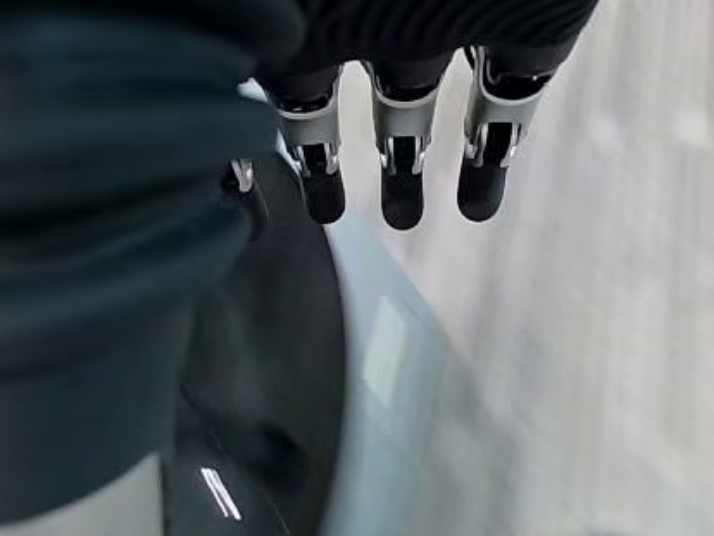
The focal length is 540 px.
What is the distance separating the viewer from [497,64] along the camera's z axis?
112 millimetres

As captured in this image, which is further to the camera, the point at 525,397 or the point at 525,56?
the point at 525,397

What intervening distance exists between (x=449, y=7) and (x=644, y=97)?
81.1 cm

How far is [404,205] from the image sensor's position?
0.653 ft

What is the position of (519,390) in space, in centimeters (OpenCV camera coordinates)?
(19.6, 14.7, 64.8)

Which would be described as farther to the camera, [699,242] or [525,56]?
[699,242]

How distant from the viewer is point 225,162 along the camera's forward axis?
0.228 ft

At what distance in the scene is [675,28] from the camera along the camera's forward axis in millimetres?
789

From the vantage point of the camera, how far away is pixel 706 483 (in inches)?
21.89

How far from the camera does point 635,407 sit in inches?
23.76

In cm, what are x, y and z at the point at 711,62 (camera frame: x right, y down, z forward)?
(50.2, -29.1, 75.7)

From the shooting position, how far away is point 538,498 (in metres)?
0.60

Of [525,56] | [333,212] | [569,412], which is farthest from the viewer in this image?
[569,412]

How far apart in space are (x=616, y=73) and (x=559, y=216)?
24.8 cm

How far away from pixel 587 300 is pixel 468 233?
0.578 ft

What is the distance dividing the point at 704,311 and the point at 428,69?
65.1 centimetres

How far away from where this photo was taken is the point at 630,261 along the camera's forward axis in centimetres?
67.1

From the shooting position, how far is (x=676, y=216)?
26.67 inches

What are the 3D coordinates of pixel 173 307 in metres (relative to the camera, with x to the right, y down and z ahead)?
(-0.021, 0.005, 0.063)

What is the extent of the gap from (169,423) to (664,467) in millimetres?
638

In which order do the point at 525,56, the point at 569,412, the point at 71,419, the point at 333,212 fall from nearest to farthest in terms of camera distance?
the point at 71,419
the point at 525,56
the point at 333,212
the point at 569,412

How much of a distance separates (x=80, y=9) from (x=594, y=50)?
0.90 m

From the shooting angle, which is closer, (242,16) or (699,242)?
(242,16)
